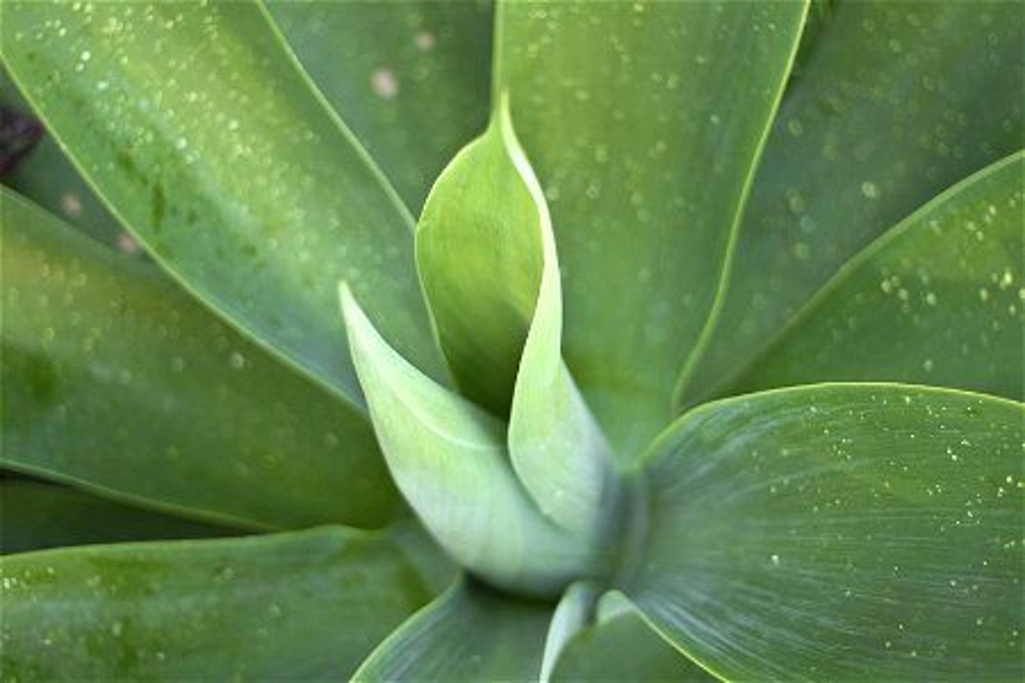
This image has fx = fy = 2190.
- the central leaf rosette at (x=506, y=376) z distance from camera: 78.4 cm.
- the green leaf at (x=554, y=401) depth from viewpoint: 73.4 cm.
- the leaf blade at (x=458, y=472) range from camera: 73.4 cm.
